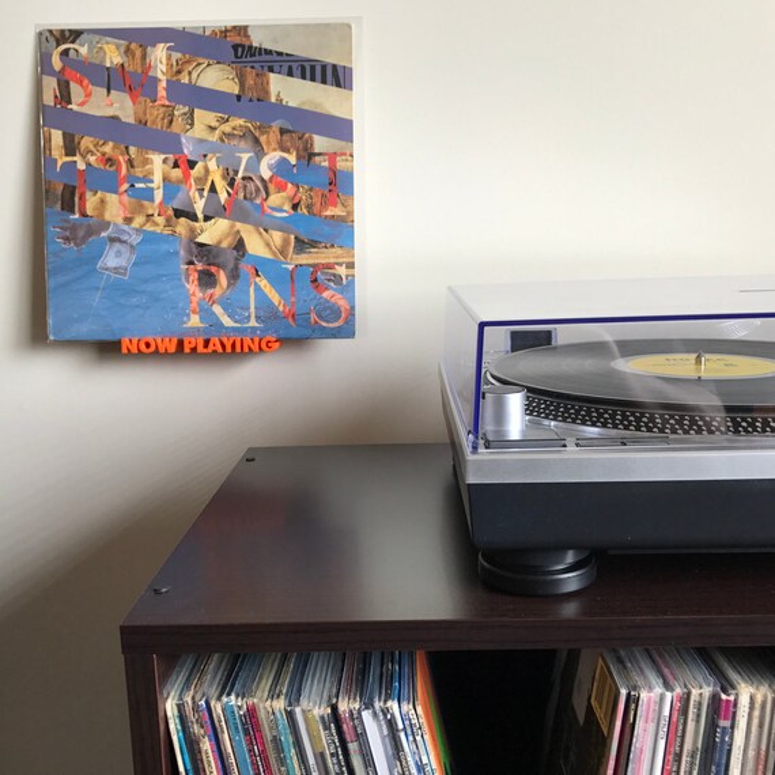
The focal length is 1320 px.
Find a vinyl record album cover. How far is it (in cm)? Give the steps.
Location: (199, 181)
Edge pixels: (90, 29), (310, 336)
Span in the image = √((310 − 90)² + (336 − 29)²) = 378 px
Actual span ≈ 36.3 cm
Depth = focal length × actual span ÷ span in the image = 1320 × 36.3 ÷ 378 = 126.8 cm
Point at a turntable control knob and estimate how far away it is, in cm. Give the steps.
Location: (503, 409)
Edge pixels: (502, 385), (503, 434)
Span in the image = √((503 − 502)² + (434 − 385)²) = 49 px
Actual span ≈ 3.5 cm
Depth = focal length × actual span ÷ span in the image = 1320 × 3.5 ÷ 49 = 94.3 cm
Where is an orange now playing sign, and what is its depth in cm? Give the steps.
Location: (199, 344)
Edge pixels: (121, 346), (282, 343)
Span in the image = √((282 − 121)² + (346 − 343)²) = 161 px
Actual span ≈ 15.6 cm
Depth = focal length × actual span ÷ span in the image = 1320 × 15.6 ÷ 161 = 127.9 cm
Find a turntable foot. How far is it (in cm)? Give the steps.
Location: (537, 570)
Edge pixels: (479, 570), (596, 571)
Span in the image = √((596 − 479)² + (571 − 570)²) = 117 px
Actual span ≈ 8.3 cm
Depth = focal length × actual span ÷ span in the image = 1320 × 8.3 ÷ 117 = 93.6 cm
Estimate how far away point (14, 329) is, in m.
1.31
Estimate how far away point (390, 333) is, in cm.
131.2
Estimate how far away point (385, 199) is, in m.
1.29
